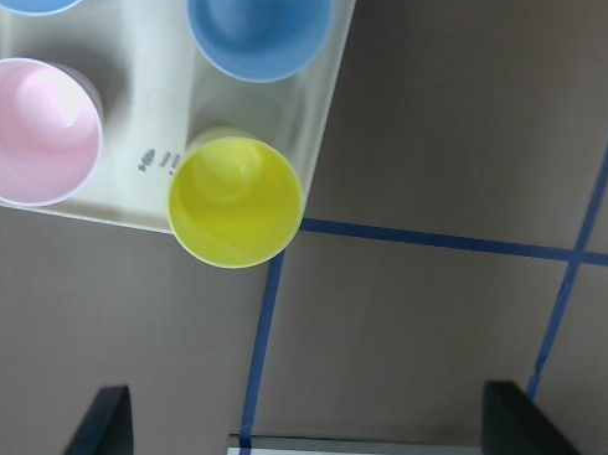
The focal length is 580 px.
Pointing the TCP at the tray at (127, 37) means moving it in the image up.
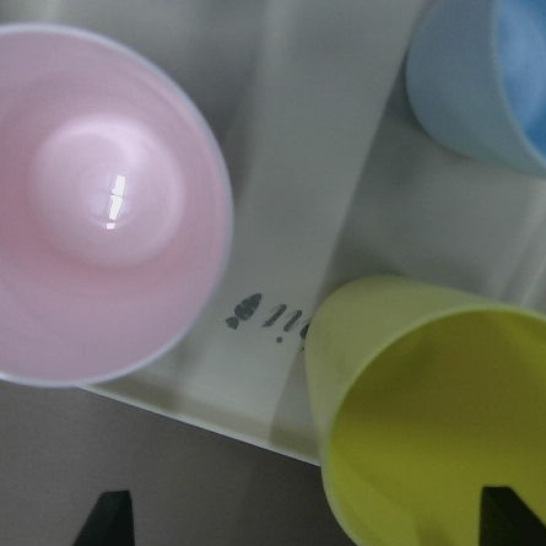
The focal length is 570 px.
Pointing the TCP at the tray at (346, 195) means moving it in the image up.
